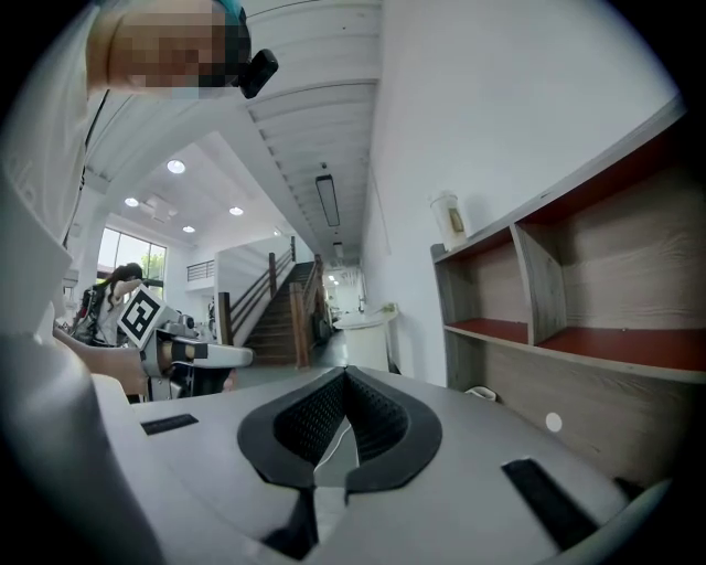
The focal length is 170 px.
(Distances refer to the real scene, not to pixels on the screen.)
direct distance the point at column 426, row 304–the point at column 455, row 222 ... 59.1 cm
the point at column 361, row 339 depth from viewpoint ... 109.6 cm
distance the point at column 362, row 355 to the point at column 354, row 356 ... 6.0 cm
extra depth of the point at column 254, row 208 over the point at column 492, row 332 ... 350.8 cm
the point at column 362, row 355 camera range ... 108.8 cm
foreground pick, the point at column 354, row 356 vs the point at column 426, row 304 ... The point at column 426, row 304
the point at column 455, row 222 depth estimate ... 41.7 cm
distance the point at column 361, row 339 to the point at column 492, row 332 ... 86.9 cm
